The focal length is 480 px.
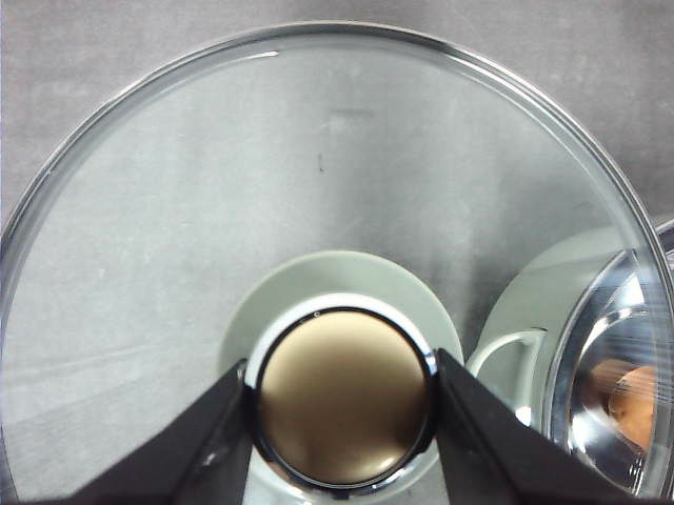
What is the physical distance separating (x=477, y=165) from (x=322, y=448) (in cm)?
33.4

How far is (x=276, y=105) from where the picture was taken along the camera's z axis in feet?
1.315

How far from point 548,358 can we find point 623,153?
24.2 cm

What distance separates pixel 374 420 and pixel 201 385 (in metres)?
0.299

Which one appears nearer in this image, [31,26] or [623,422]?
[623,422]

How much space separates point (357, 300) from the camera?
4.38 inches

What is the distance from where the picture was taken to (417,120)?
1.317 feet

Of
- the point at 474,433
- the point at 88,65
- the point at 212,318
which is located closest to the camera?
the point at 474,433

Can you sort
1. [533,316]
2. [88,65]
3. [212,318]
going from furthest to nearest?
[88,65] > [212,318] > [533,316]

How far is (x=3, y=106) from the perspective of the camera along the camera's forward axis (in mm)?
396

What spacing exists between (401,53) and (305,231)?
0.228 m

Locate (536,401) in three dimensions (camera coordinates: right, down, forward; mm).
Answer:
(93, 75, 241)

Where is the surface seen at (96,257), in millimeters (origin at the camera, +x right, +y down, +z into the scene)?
(-202, 4, 382)

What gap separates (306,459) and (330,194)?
11.92 inches

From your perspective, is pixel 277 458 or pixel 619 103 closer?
pixel 277 458

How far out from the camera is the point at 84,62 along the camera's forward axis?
402 millimetres

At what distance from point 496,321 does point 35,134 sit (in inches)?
15.47

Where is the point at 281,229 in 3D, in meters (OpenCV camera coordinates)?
(-0.056, -0.018, 0.388)

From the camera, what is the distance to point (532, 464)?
0.249 feet

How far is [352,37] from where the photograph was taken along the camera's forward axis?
169 mm

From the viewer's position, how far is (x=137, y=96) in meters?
0.159

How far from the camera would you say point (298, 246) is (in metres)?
0.386

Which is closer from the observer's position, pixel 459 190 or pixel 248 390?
pixel 248 390
